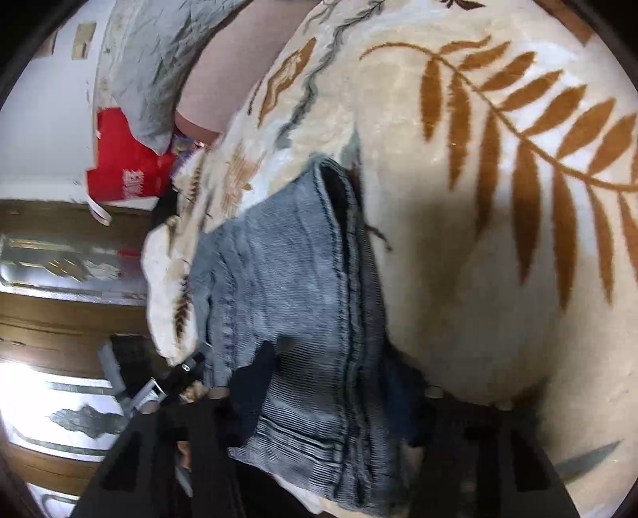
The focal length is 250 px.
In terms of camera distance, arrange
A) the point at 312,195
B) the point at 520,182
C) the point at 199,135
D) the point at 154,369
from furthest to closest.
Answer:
the point at 199,135
the point at 154,369
the point at 312,195
the point at 520,182

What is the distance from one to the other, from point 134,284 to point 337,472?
1.428 metres

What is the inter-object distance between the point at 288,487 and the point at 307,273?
225 mm

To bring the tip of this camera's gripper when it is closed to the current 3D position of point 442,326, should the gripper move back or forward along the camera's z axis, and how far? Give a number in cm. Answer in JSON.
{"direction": "back", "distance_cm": 3.9}

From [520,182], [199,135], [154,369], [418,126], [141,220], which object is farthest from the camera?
[141,220]

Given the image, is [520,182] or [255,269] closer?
[520,182]

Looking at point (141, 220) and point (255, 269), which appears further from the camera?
point (141, 220)

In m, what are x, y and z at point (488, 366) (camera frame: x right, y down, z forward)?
(0.063, 0.033, 0.074)

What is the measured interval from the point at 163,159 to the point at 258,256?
2.536ft

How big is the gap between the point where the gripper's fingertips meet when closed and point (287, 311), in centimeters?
2.8

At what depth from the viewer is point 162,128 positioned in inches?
19.71

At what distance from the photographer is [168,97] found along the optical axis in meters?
0.404

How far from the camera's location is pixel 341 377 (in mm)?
108

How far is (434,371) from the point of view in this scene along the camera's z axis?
91 millimetres

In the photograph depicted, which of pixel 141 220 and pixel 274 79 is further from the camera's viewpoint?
pixel 141 220

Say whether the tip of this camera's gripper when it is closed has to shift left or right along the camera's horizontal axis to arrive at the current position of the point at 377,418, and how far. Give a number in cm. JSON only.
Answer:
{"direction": "right", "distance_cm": 2.4}

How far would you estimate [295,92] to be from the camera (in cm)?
21.7

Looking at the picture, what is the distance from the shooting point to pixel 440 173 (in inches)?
3.40

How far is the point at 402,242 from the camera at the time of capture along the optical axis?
10.4 cm

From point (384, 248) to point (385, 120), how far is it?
66 mm

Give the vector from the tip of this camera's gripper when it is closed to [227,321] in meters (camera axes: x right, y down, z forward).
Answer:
(-0.074, -0.005, 0.045)

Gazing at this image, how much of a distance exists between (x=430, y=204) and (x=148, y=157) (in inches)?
33.74

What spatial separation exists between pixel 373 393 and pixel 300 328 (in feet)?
0.164

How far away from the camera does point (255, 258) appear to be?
150 mm

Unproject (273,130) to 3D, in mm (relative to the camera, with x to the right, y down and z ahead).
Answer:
(-59, -174, 243)

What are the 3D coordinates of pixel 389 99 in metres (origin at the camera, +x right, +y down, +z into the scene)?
(0.032, -0.088, 0.093)

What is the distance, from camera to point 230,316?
0.172 metres
